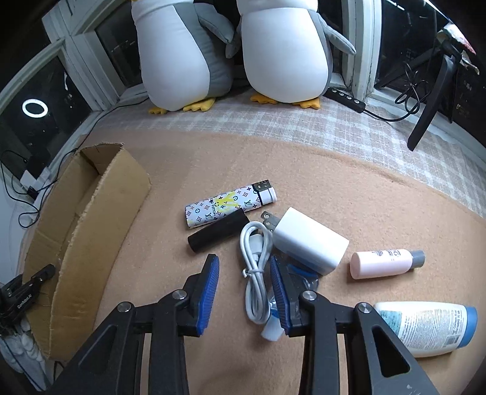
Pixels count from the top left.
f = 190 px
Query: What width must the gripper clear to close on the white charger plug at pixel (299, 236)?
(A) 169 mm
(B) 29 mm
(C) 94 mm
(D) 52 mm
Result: B
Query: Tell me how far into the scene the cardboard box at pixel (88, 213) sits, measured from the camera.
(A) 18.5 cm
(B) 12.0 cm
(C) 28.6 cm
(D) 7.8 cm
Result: B
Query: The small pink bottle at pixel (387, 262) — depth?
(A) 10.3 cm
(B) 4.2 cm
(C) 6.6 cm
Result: A
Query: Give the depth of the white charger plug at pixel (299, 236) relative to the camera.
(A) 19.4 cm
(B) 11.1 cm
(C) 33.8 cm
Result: B
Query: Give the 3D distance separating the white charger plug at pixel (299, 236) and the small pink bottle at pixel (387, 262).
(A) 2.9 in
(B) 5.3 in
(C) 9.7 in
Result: A
